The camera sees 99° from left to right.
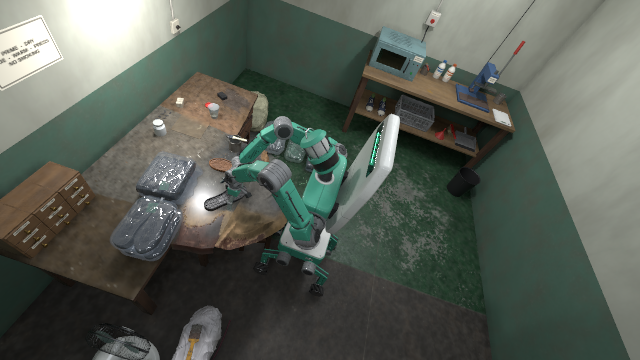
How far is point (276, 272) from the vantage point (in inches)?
82.76

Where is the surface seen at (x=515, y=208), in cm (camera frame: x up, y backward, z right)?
(-24.9, -241.2, 170.7)

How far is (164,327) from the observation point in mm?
1731

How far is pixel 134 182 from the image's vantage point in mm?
1665

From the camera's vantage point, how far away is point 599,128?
192.1 centimetres

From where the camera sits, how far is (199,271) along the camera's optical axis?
1.98 m

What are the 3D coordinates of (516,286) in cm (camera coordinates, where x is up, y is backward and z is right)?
(-81.6, -211.7, 150.6)

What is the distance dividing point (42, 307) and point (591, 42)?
4.35 meters

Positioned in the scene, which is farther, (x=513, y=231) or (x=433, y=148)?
(x=433, y=148)

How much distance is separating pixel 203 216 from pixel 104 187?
0.58 m

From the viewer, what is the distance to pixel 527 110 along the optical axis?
271.8cm

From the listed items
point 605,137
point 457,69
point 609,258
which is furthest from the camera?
point 457,69

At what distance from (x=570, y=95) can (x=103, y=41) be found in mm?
3323

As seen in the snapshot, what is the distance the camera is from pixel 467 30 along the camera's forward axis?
2.67 m

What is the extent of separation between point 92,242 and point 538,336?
2.72 m

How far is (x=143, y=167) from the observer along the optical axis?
173.9 centimetres

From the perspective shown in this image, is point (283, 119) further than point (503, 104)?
No

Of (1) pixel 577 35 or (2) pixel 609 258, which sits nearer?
(2) pixel 609 258

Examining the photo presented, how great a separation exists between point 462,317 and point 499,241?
29.56 inches

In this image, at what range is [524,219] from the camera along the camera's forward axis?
227.3 centimetres

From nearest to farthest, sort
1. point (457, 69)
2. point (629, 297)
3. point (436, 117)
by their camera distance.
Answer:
point (629, 297) < point (457, 69) < point (436, 117)

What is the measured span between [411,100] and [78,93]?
2.94 meters

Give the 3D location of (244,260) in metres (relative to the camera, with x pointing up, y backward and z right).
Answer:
(-0.612, -2.099, -0.574)
